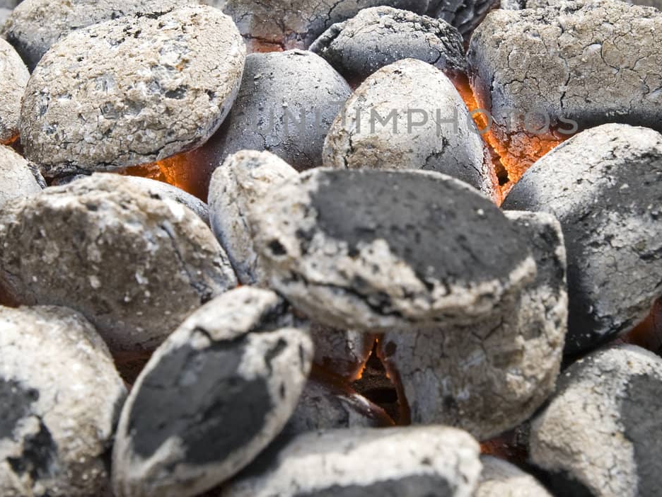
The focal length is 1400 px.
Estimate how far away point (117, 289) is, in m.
0.306
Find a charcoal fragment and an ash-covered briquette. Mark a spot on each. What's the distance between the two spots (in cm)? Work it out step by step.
Charcoal fragment: at (619, 221), depth ≈ 31.8 cm
Ash-covered briquette: at (389, 248), depth ≈ 27.7 cm
Gap in the image plane ≈ 5.2 cm
Depth gap = 31.8 - 27.7 = 4.1 cm
Total distance = √(gap in the image plane² + depth gap²) = √(5.2² + 4.1²) = 6.6 cm
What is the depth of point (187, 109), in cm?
34.1
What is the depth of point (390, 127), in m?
0.334
